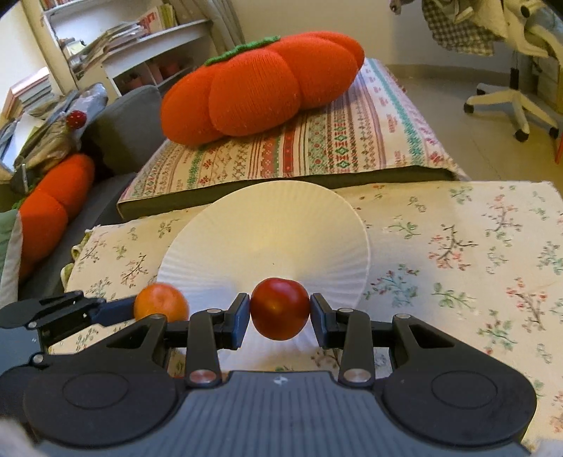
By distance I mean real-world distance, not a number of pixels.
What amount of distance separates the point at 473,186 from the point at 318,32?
0.334 meters

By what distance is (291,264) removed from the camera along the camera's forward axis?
0.854 feet

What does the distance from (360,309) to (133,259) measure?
319mm

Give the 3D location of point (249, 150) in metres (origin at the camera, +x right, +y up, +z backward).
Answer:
(-0.042, 0.121, -0.345)

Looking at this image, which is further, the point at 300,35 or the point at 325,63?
the point at 300,35

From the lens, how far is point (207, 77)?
30.9 cm

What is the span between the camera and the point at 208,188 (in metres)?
0.359

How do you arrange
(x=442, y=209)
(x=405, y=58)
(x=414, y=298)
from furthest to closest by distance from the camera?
(x=405, y=58)
(x=442, y=209)
(x=414, y=298)

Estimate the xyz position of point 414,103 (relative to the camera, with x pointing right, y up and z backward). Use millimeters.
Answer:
(697, 700, -1096)

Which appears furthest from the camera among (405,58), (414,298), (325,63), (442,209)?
(405,58)

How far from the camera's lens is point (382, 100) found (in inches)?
13.32

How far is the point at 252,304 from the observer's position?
14.1 cm

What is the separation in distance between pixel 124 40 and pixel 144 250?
3.403 feet

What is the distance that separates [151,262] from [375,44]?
180.1 centimetres

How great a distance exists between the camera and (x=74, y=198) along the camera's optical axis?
0.413 metres

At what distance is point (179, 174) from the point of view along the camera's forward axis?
380 mm

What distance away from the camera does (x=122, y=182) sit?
0.509 meters

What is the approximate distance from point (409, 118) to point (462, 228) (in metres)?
0.170

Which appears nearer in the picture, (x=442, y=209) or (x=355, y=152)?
(x=442, y=209)

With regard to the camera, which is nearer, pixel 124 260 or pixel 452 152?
pixel 124 260

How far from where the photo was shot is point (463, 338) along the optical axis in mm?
167

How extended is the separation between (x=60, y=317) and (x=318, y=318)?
0.557ft

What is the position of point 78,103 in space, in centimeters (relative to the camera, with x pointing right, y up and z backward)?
(-50.9, 34.3, -44.6)
